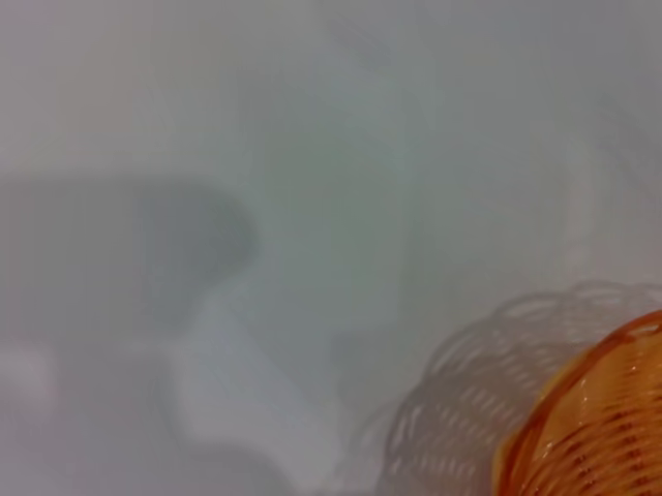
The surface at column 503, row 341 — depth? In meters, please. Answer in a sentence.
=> Along the camera's viewing axis, the surface at column 503, row 341 is 0.22 m out.
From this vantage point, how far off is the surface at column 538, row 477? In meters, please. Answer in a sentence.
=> The depth of the surface at column 538, row 477 is 0.20 m.
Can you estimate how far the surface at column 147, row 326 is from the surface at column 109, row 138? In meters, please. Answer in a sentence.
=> The straight-line distance between the surface at column 109, row 138 and the surface at column 147, row 326 is 0.06 m.
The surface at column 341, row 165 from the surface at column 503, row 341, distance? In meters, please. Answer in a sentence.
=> The surface at column 341, row 165 and the surface at column 503, row 341 are 0.08 m apart.
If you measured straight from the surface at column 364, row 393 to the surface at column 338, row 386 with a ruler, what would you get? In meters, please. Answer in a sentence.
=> The direct distance between the surface at column 364, row 393 and the surface at column 338, row 386 works out to 0.01 m.
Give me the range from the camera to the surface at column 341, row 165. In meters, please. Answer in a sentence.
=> The photo places the surface at column 341, row 165 at a depth of 0.22 m.
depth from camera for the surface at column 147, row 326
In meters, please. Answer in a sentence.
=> From where the picture was taken, the surface at column 147, row 326 is about 0.19 m away.
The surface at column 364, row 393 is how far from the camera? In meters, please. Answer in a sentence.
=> The estimated depth of the surface at column 364, row 393 from the camera is 0.21 m.
